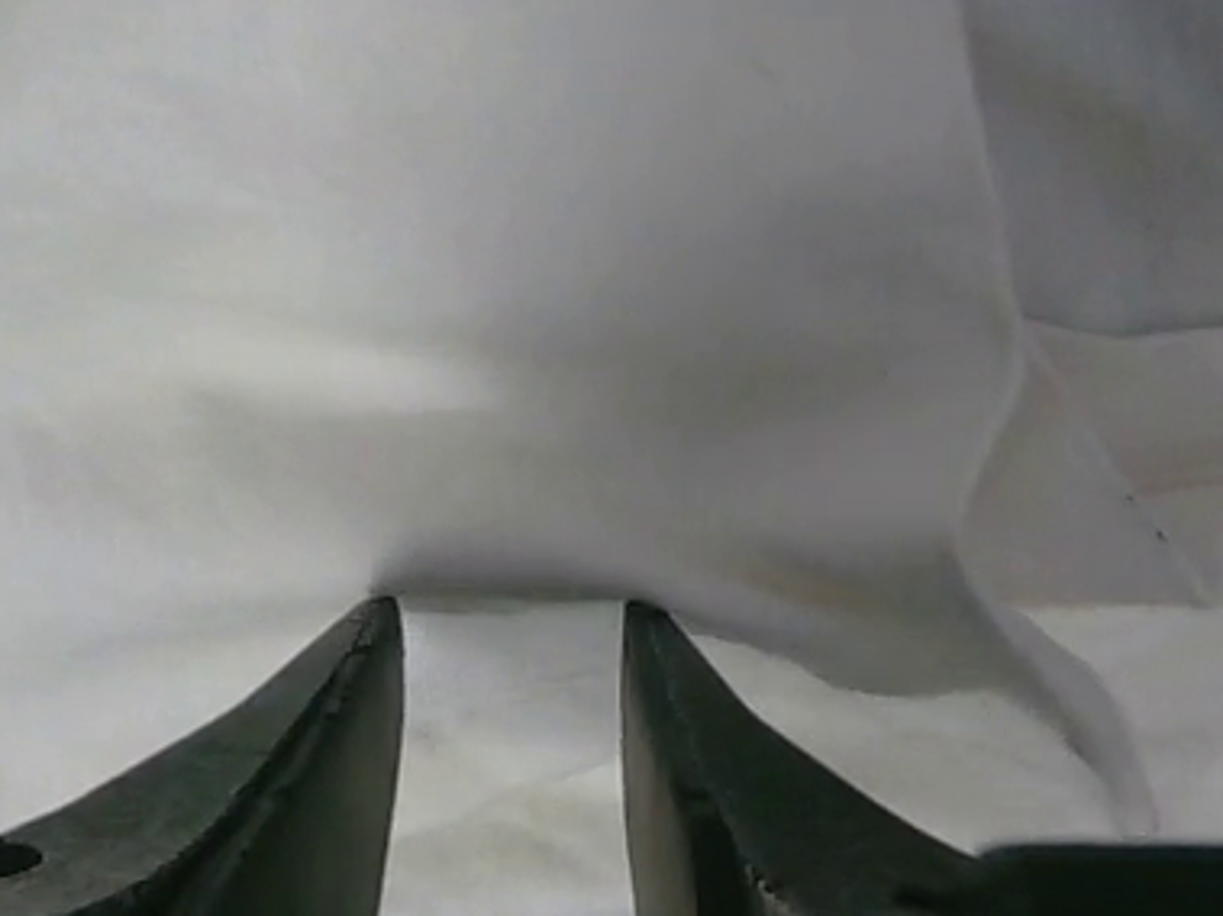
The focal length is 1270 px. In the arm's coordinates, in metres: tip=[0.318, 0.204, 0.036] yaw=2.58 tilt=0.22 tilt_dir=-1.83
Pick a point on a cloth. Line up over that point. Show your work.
Cloth: pixel (133, 188)
Going straight down, the gripper lands at: (517, 561)
Gap right in the picture ≈ -0.039 m
Gap up in the picture ≈ 0.049 m
Picture right, in the arm's axes = (cos(yaw), sin(yaw)) = (cos(2.58), sin(2.58)) = (-0.846, 0.533)
Picture up, in the arm's axes = (-sin(yaw), cos(yaw)) = (-0.533, -0.846)
Move = gap right × picture right + gap up × picture up = -0.039 × (-0.846, 0.533) + 0.049 × (-0.533, -0.846) = (0.007, -0.062) m
New position = tip + move = (0.318, 0.204) + (0.007, -0.062) = (0.325, 0.142) m
Length of the move = √(0.007² + (-0.062)²) = 0.062 m
Lined up already (within 0.02 m)? 0.062 ≥ 0.02, so no
